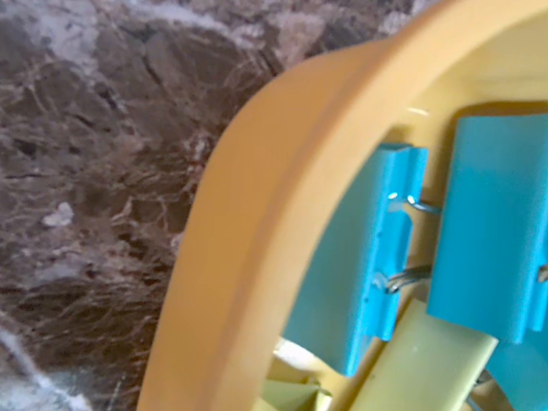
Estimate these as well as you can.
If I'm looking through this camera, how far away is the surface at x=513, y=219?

4.8 inches.

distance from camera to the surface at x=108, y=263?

4.5 inches.

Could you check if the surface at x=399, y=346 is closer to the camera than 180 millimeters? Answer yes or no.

Yes.

